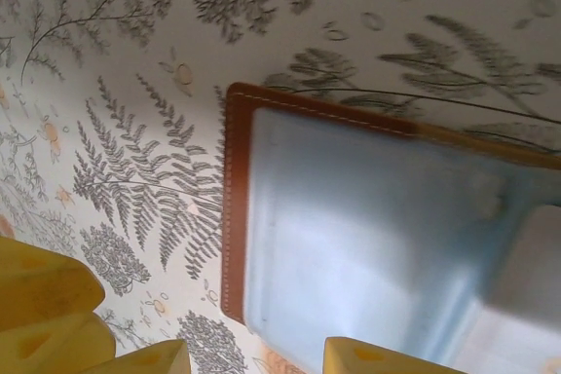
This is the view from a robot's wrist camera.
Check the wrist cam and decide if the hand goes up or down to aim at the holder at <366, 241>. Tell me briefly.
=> It's up.
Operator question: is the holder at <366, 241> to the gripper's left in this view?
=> nope
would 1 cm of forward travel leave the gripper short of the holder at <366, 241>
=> yep
